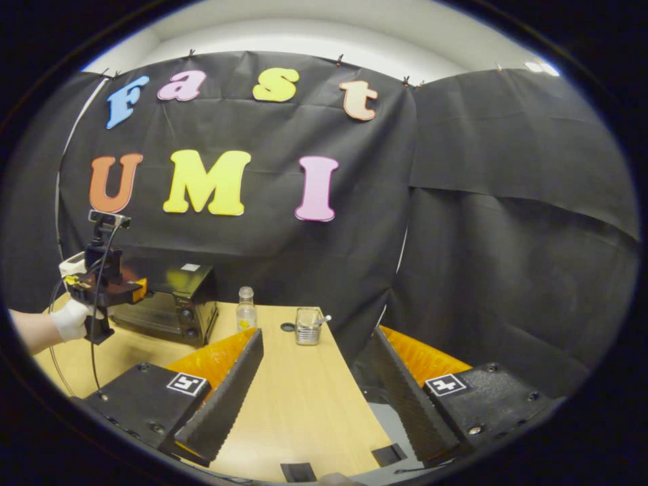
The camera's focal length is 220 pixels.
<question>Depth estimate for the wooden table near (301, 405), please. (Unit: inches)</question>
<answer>14.1 in</answer>
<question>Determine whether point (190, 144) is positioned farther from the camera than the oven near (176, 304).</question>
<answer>yes</answer>
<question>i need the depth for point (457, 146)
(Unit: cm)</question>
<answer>69.1 cm</answer>
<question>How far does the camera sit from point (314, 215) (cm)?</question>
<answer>87.8 cm</answer>
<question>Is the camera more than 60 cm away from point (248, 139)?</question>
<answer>yes</answer>
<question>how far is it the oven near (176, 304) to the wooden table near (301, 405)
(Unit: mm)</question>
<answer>411 mm</answer>
